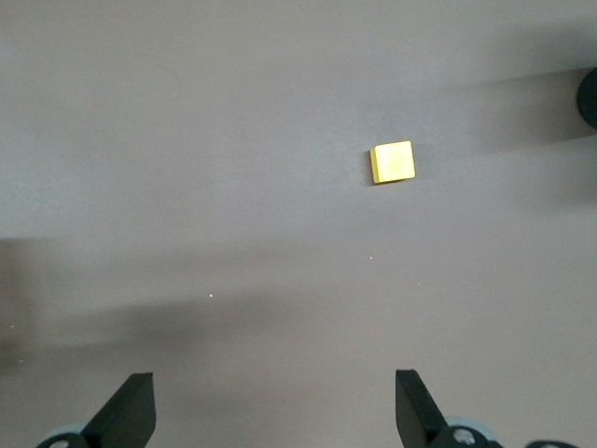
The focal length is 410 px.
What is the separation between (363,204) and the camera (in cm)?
60.2

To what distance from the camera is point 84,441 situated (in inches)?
4.25

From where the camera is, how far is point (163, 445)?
0.632m

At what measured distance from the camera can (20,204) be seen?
60.9 cm

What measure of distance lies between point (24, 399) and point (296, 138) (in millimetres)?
582

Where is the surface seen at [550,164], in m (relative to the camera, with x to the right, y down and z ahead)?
(0.368, -0.087, 0.591)

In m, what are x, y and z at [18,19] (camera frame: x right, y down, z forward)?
(-0.402, -0.294, 0.591)

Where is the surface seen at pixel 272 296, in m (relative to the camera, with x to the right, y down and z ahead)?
(-0.039, 0.108, 0.612)

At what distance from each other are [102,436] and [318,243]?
0.501 metres

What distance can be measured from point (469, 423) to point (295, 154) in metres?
0.488

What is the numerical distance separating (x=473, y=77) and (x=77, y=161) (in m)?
0.589

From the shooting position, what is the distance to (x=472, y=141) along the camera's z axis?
0.592 m

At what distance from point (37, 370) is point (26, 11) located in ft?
1.747

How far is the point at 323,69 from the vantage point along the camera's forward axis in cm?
58.9

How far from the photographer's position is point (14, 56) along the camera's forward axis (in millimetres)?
595

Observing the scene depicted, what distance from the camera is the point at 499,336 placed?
610mm

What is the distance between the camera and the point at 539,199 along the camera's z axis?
59.5cm

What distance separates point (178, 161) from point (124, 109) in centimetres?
10.8
